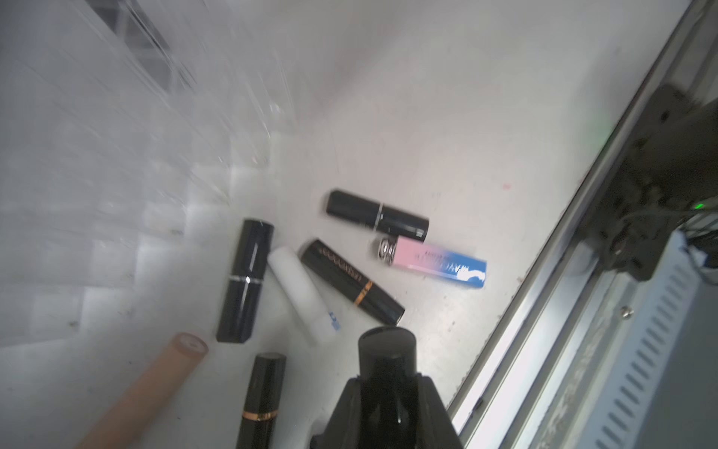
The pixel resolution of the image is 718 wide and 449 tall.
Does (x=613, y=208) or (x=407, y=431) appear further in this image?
(x=613, y=208)

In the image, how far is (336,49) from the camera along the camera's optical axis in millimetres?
225

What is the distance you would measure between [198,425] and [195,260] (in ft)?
0.326

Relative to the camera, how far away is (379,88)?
0.733ft

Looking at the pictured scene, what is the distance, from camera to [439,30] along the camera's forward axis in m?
0.245

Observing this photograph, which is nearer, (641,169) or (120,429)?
(120,429)

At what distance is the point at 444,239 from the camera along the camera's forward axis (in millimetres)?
206

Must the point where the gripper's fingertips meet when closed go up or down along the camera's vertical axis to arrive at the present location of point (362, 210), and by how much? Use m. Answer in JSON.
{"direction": "up", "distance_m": 0.071}

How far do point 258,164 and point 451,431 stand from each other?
20.1cm

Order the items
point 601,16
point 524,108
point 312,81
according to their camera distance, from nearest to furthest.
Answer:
point 312,81
point 524,108
point 601,16

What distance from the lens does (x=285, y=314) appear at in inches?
7.01

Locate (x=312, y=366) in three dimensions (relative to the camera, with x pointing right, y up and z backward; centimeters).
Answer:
(-4.8, -8.2, -17.4)

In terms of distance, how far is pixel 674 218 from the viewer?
0.680 feet

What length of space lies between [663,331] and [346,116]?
32.0 cm

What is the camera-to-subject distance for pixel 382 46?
9.14 inches

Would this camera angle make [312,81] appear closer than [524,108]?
Yes

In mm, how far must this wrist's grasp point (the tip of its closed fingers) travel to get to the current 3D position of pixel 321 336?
79

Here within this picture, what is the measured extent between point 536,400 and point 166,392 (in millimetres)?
253

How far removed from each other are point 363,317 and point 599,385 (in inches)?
7.59

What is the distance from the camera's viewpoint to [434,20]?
0.807 ft

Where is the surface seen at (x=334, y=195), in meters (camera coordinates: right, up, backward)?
(-0.033, 0.030, -0.181)

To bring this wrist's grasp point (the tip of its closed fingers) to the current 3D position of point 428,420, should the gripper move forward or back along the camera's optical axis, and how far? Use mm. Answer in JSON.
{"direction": "back", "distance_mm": 26}

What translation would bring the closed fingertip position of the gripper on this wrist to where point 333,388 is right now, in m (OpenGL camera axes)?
(-0.033, -0.044, -0.078)

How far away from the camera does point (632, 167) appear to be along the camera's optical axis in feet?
0.745

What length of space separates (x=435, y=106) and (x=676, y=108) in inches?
9.31

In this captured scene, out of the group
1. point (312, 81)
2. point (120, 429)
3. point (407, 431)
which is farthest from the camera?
point (312, 81)

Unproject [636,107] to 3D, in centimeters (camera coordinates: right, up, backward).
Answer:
(26.0, 13.0, -25.7)
